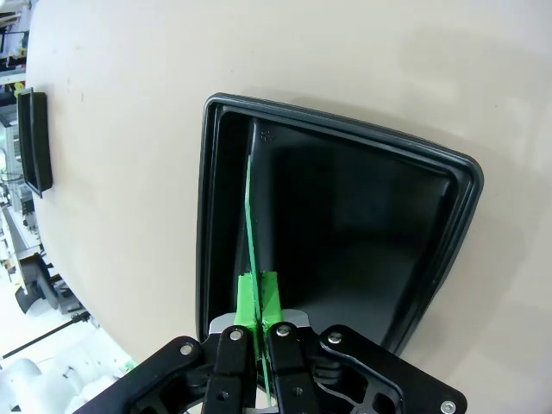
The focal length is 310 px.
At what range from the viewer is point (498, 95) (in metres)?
0.10

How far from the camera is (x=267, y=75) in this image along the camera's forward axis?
0.541ft

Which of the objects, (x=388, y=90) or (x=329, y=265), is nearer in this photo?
(x=388, y=90)

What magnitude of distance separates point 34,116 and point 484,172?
558 mm

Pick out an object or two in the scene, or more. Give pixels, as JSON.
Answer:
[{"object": "BCB", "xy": [248, 226]}]

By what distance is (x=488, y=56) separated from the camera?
0.332 feet

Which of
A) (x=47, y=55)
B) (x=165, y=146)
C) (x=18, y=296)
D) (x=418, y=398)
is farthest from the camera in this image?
(x=18, y=296)

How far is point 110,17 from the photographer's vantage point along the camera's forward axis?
23.5 cm

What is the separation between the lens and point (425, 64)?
119 millimetres

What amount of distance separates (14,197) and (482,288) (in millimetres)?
2480

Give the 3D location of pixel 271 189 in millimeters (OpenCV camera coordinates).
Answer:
(-4, -15, 184)

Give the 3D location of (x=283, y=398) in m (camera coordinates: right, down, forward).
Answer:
(0.001, 0.050, 0.074)

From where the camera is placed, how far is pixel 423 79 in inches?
4.79

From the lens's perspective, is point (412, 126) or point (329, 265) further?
point (329, 265)

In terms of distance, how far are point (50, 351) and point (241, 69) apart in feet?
11.96

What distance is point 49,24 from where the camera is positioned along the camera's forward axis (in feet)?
1.10

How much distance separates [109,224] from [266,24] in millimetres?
286

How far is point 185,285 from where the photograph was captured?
0.883ft
